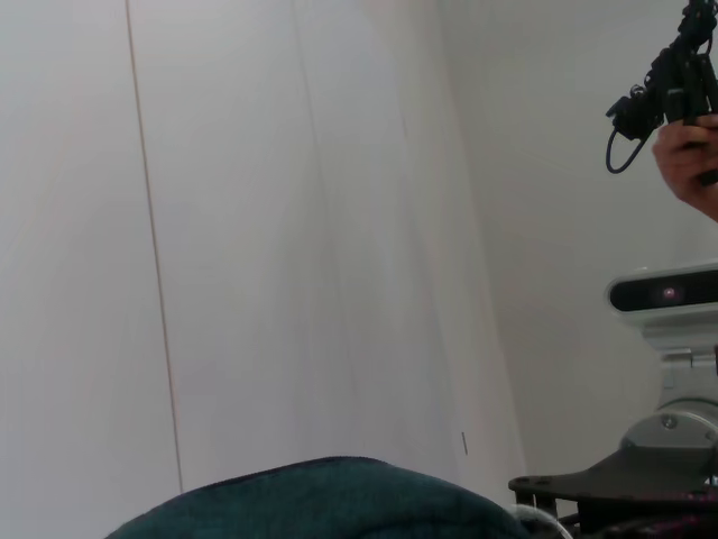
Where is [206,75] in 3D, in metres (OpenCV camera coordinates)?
(-0.170, -0.233, 0.812)

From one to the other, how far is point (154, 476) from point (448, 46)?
1.489 metres

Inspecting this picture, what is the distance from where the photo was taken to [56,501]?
0.511 m

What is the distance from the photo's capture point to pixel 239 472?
2.272 ft

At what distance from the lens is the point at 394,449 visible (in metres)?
0.995

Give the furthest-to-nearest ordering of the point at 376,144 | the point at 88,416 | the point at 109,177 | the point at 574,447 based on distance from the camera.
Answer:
the point at 574,447
the point at 376,144
the point at 109,177
the point at 88,416

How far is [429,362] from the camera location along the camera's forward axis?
46.84 inches

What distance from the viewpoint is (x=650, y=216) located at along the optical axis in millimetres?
1532

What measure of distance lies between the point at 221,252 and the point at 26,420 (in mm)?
295

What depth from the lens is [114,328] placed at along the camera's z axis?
0.598 m

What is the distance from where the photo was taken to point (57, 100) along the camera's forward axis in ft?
1.987

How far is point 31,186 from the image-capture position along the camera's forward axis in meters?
0.560

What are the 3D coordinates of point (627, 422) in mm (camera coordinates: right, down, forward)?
(600, 325, 1496)

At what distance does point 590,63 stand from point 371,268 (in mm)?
910

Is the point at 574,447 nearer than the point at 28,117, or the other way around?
the point at 28,117

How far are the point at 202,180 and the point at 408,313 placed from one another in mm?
513

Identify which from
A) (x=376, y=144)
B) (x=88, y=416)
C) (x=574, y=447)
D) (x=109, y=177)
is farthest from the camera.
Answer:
(x=574, y=447)

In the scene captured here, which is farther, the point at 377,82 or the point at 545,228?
the point at 545,228

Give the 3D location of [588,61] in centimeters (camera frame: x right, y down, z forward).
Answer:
(56.2, -50.2, 163.3)

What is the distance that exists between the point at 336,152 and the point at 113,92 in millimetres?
448

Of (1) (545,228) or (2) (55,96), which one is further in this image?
(1) (545,228)

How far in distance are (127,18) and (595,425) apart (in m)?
1.270

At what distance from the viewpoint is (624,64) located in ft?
5.237
